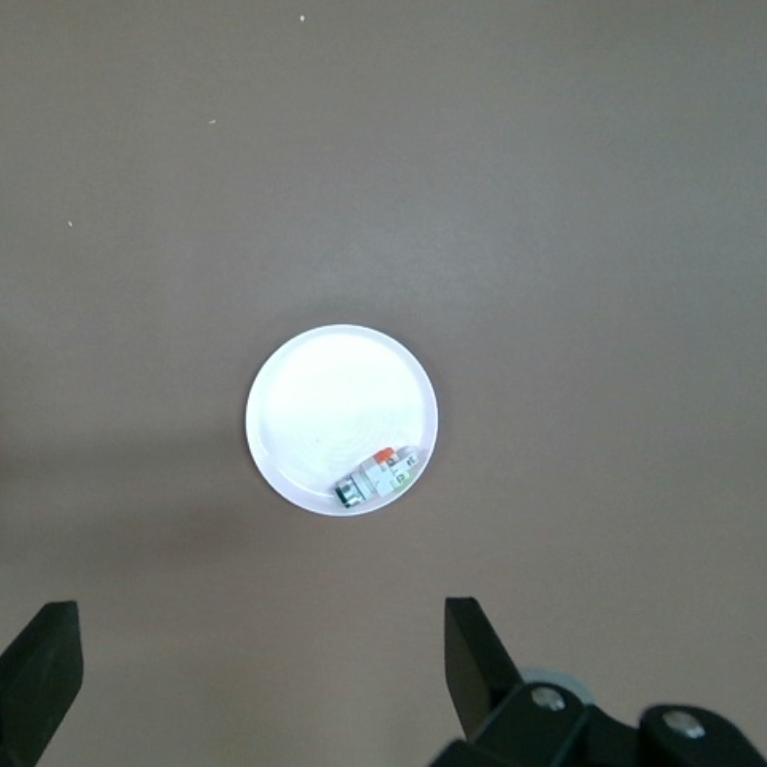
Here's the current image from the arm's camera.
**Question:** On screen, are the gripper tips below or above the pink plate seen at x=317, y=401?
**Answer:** Below.

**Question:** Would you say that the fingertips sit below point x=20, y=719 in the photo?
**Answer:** No.

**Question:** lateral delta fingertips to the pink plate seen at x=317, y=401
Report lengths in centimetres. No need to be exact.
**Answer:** 3 centimeters to the right.

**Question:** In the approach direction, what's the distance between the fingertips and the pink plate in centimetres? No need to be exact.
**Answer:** 45 centimeters.

